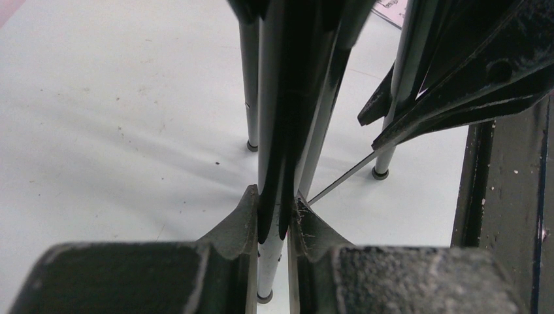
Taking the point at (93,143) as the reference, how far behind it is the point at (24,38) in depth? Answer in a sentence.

In this image, the point at (24,38) is behind the point at (93,143) by roughly 6.7 cm.

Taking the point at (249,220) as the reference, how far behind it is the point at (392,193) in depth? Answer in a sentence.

In this image, the point at (392,193) is behind the point at (249,220) by roughly 23.1 cm.

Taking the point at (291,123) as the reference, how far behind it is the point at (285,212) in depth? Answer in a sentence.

In this image, the point at (285,212) is behind the point at (291,123) by roughly 3.1 cm.

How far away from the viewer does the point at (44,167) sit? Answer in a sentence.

The distance from the camera to the point at (44,167) is 35.2 cm.

